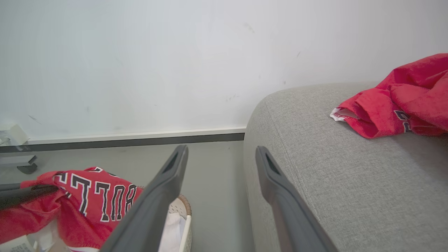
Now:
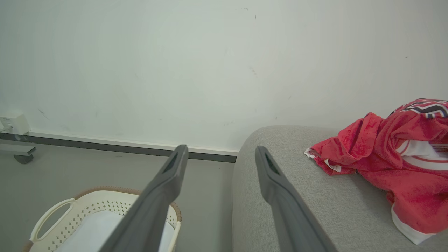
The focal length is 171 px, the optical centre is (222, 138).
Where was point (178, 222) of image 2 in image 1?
[188, 216]
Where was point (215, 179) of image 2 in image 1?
[225, 160]
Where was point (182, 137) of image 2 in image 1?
[183, 121]
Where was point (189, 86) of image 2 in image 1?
[179, 60]
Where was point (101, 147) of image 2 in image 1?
[103, 145]
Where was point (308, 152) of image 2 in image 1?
[335, 114]
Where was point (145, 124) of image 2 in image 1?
[141, 112]
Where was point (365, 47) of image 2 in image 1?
out of view
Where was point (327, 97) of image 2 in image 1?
[343, 47]
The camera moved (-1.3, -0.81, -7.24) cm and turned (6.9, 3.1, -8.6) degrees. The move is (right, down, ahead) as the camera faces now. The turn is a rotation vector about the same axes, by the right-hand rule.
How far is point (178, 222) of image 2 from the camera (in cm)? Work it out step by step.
Same point in image 1: (188, 216)
Lens distortion: small
Without the rotation = (188, 216) rotated by (-6.9, -3.1, 8.6) degrees = (162, 236)
Shift in x = 162 - 178 = -16 px
Pixels from centre = 162 - 222 = -60 px
Depth = (focal length × move right - pixels from centre × move ahead) / shift = (171 × (-1.3) - (-60) × (-7.24)) / (-16) = (-222.3 - 434.4) / (-16) = -656.7 / (-16) = 41.0 cm
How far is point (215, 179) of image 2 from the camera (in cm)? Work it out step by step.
Same point in image 1: (225, 160)
Lens distortion: small
Without the rotation = (225, 160) rotated by (-6.9, -3.1, 8.6) degrees = (211, 181)
Shift in x = 211 - 215 = -4 px, too small to triangulate
Estimated depth ≈ 74.9 cm
